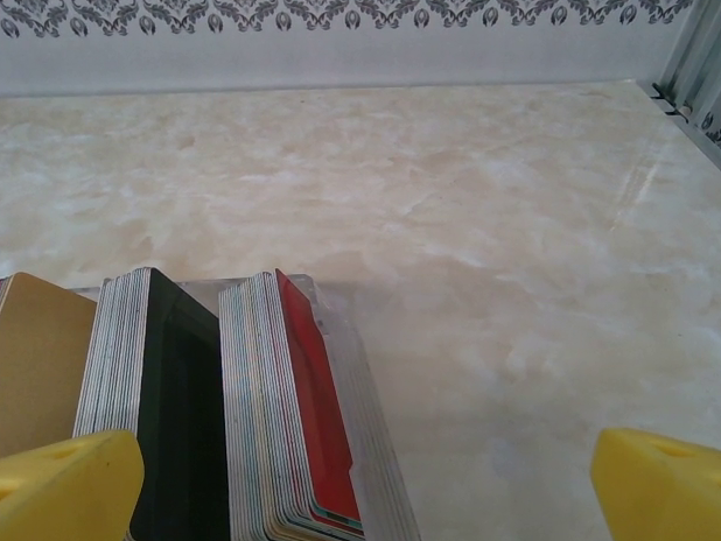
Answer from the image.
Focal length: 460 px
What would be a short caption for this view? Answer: Stacks of cards in a clear holder
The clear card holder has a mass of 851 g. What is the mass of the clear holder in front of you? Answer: The clear card holder has a mass of 851 g.
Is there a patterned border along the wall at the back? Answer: Yes, there is.
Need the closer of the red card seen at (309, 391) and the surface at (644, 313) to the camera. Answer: the red card seen at (309, 391)
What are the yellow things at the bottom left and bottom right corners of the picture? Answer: They look like the fingers of your gripper.
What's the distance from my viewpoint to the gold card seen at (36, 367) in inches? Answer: 5.1in
